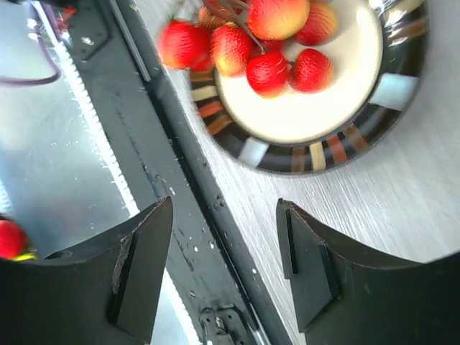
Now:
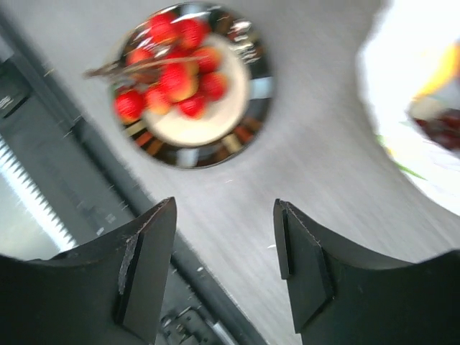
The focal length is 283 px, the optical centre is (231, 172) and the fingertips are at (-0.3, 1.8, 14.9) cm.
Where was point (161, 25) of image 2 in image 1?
out of view
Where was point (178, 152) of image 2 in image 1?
[247, 140]
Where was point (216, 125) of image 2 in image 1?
[302, 124]
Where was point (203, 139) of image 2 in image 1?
[277, 135]
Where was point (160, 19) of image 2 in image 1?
out of view
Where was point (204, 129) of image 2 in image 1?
[284, 124]
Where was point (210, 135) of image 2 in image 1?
[290, 134]
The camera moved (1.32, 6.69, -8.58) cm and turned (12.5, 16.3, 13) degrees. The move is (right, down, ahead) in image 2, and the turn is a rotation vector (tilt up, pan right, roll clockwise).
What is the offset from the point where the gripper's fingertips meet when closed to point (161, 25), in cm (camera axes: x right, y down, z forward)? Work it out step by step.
Same point in image 1: out of view, so can't triangulate
Depth by eye: about 31.6 cm
Right of the camera: about -7.9 cm
Down from the camera: about -16.6 cm
From the fingertips = (right, down, depth) - fingertips = (-7.9, -16.6, 31.6) - (-0.3, 1.8, 14.9) = (-7.6, -18.4, 16.7) cm
Between the fingers? no
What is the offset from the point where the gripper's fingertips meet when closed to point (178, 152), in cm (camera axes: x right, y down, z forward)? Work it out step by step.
Same point in image 1: (247, 140)
Lens distortion: small
With the camera's turn undone = (247, 140) rotated by (-12.5, -16.3, -13) degrees = (165, 208)
Parallax in y = 208 - 152 = 56 px
Pixels from centre = 208 - 172 = 36 px
Depth = (focal length * move down - pixels from centre * move ahead) / parallax = (283 * 6.69 - 36 * (-8.58)) / 56 = (1893.27 - (-308.88)) / 56 = 2202.15 / 56 = 39.3 cm
Right of the camera = (x - centre x) * depth / focal length = (178 - 231) * 39.3 / 283 = -7.4 cm
Down from the camera = (y - centre y) * depth / focal length = (152 - 172) * 39.3 / 283 = -2.8 cm
From the fingertips = (right, down, depth) - fingertips = (-7.4, -2.8, 39.3) - (-0.3, 1.8, 14.9) = (-7.1, -4.6, 24.4) cm
Between the fingers? no
